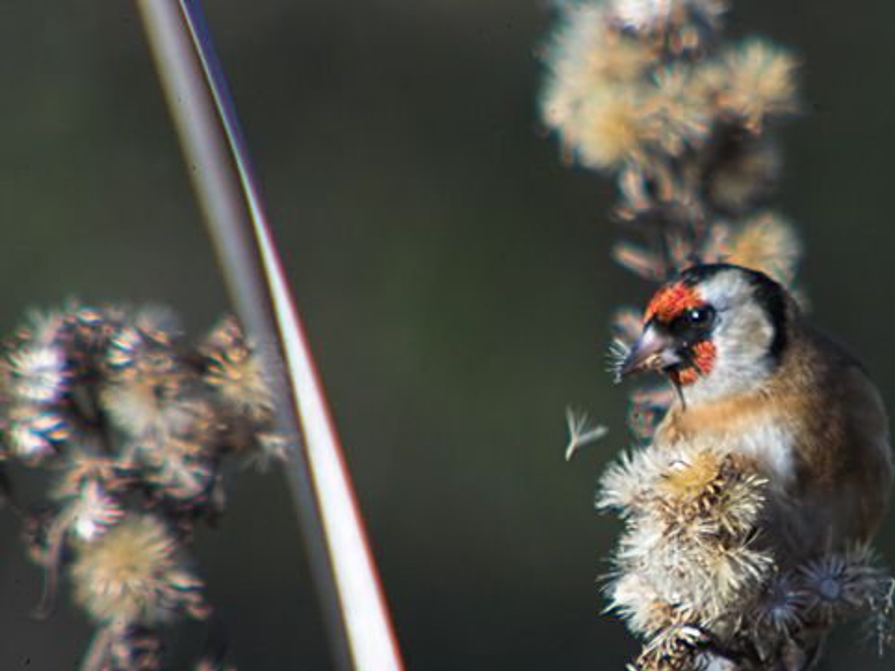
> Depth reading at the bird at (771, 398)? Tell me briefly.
Estimated at 14.5 inches.
